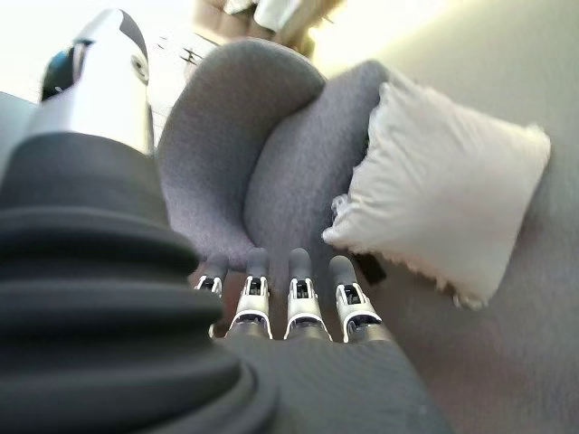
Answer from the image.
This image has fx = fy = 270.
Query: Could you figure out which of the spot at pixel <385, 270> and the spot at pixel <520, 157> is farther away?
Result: the spot at pixel <385, 270>
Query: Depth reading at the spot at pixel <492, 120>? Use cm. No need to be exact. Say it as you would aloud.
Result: fifty centimetres
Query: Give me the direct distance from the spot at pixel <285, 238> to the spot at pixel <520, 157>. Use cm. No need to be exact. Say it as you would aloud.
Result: forty-nine centimetres
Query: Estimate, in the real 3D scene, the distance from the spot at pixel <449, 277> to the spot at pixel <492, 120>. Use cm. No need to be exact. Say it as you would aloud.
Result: thirty-four centimetres
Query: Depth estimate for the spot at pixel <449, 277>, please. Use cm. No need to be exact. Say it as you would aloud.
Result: sixty-one centimetres
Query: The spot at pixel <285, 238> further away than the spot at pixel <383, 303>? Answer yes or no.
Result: no
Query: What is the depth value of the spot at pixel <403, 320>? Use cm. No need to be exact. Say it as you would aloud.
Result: seventy-six centimetres
